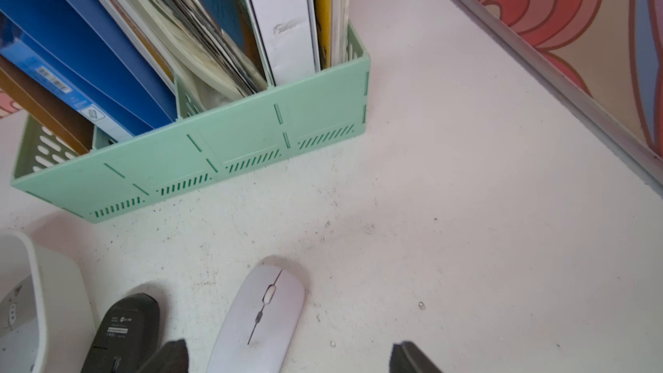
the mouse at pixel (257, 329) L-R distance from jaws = left by 1.2 in
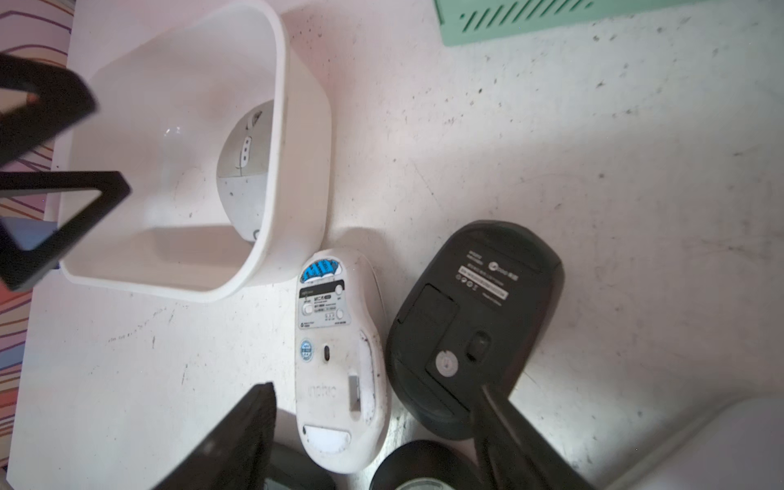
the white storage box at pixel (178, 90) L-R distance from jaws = left by 7.5 in
